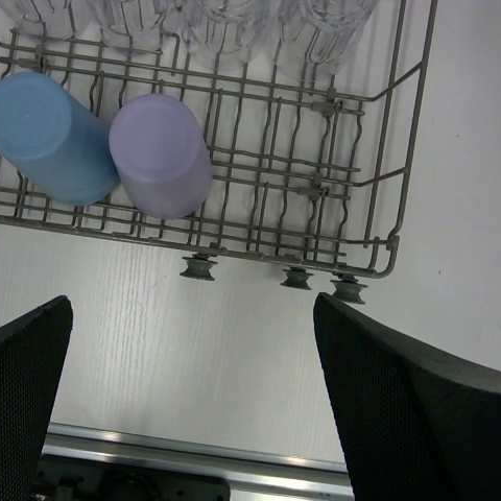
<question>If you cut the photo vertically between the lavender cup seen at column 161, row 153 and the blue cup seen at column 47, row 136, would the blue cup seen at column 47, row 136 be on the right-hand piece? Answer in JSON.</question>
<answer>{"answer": "no"}</answer>
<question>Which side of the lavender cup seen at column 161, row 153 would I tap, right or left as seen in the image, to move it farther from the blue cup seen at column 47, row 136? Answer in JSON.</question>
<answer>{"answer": "left"}</answer>
